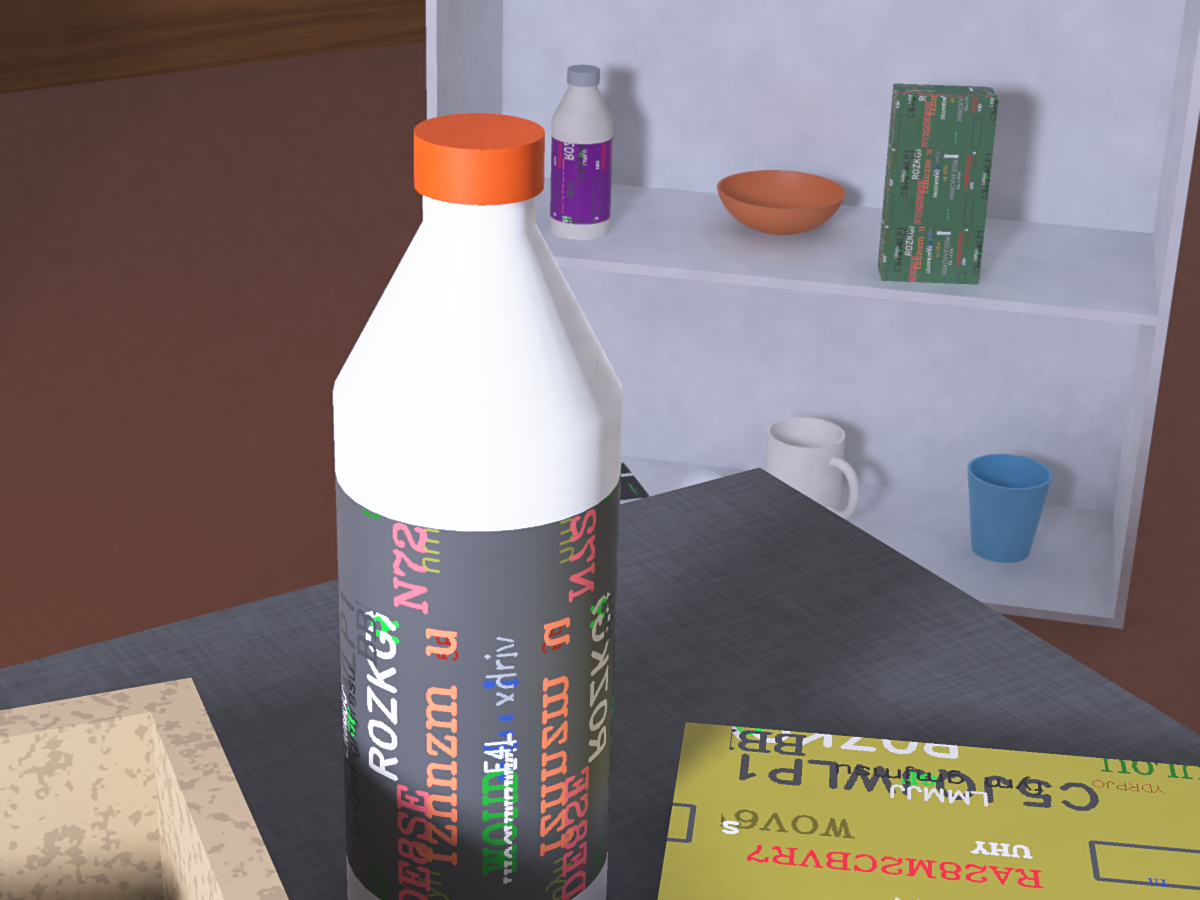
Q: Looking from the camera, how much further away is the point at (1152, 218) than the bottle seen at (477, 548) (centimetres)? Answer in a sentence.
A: The point at (1152, 218) is farther by 154.2 cm.
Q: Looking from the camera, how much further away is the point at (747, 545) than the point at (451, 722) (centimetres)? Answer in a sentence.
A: The point at (747, 545) is farther by 25.1 cm.
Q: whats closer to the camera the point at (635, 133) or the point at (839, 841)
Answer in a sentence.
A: It's the point at (839, 841).
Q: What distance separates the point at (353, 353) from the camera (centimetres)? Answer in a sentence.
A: The depth is 50.2 cm.
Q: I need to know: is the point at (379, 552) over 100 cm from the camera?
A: no
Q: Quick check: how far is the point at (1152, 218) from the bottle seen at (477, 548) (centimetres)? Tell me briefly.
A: About 165.9 cm, straight-line.
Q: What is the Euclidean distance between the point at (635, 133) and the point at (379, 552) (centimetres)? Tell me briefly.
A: Somewhere around 164.8 cm.
